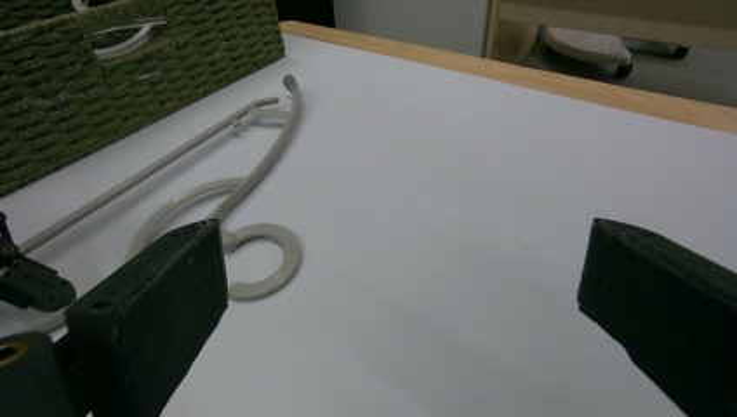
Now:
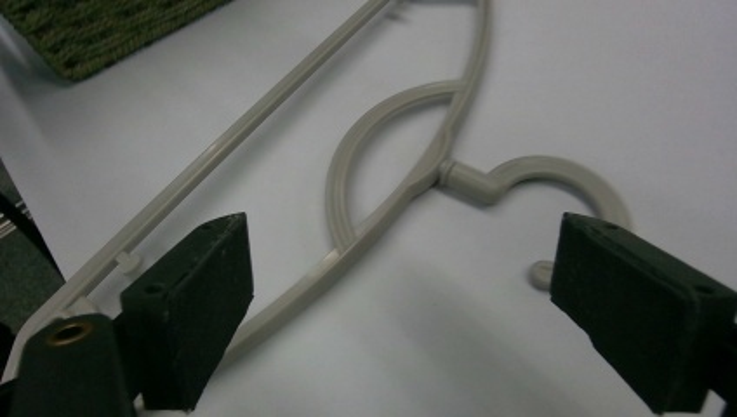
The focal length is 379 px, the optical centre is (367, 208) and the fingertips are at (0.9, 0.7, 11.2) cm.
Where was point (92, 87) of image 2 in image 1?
[4, 203]
